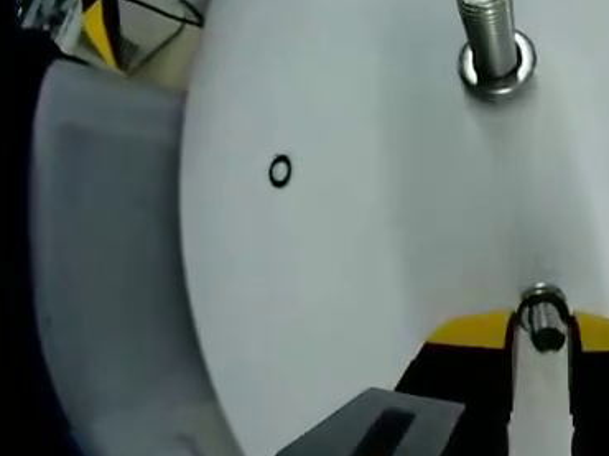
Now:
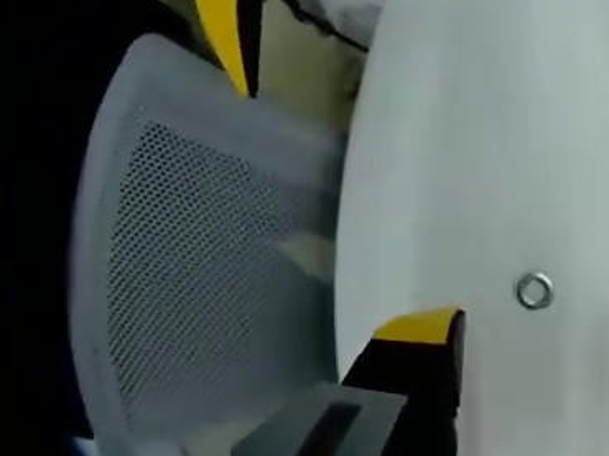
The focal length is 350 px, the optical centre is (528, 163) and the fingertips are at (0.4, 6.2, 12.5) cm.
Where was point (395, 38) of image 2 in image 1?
[230, 13]
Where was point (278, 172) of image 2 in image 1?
[140, 132]
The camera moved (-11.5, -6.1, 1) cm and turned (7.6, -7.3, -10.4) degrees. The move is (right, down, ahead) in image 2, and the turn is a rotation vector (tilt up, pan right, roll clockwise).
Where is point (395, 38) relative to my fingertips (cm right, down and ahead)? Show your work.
Match in image 1: (230, 13)
Lens distortion: too large to triangulate
Depth by eye ≈ 23.7 cm
Right of the camera ≈ -9.9 cm
Down from the camera ≈ -9.4 cm
From the fingertips = (right, down, depth) - fingertips = (-9.9, -9.4, 23.7) - (0.4, 6.2, 12.5) = (-10.3, -15.6, 11.2) cm
If I closed now, would that point be between the fingertips? no
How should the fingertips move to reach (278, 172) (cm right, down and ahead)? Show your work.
Match in image 1: (140, 132)
Lens distortion: too large to triangulate
Depth by eye ≈ 17.4 cm
Right of the camera ≈ -15.2 cm
Down from the camera ≈ 0.5 cm
From the fingertips = (right, down, depth) - fingertips = (-15.2, 0.5, 17.4) - (0.4, 6.2, 12.5) = (-15.6, -5.7, 4.9) cm
If I closed now, would that point be between the fingertips? no
